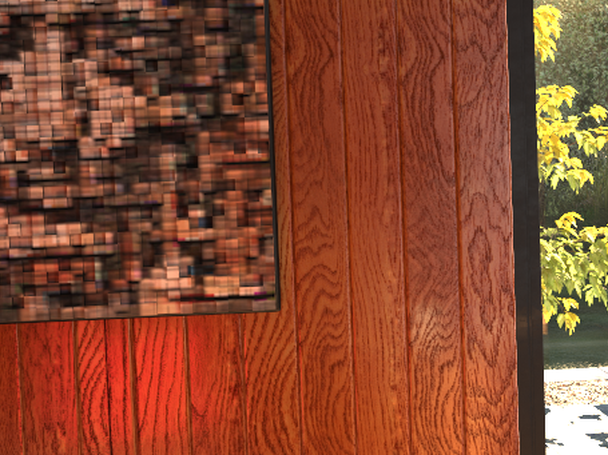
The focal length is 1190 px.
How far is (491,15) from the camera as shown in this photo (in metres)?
2.53

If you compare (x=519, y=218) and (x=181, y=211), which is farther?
(x=519, y=218)

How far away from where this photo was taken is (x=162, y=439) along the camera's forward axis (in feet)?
8.37

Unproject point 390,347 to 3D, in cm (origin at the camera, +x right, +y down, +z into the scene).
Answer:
(19, 26, 257)

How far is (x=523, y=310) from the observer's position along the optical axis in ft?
8.68

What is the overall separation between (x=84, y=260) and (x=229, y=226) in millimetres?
309

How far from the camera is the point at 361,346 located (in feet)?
8.41

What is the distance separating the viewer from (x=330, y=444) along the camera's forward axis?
2574 mm

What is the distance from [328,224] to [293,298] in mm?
175

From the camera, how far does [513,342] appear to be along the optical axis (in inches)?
102

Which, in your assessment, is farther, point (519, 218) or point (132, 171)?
point (519, 218)

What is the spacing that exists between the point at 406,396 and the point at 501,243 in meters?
0.39

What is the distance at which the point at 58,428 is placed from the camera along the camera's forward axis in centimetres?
254

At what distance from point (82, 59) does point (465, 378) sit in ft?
3.49

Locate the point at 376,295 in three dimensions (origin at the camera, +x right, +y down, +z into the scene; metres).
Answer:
(0.16, 0.15, 2.56)

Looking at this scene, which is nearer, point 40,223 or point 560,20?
point 40,223

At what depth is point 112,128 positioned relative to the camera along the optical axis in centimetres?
244

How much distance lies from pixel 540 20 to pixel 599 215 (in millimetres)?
454

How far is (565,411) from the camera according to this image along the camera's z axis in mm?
2684

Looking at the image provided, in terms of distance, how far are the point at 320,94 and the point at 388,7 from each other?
0.23 meters

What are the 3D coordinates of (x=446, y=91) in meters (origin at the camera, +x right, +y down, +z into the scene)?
(0.31, -0.29, 2.54)
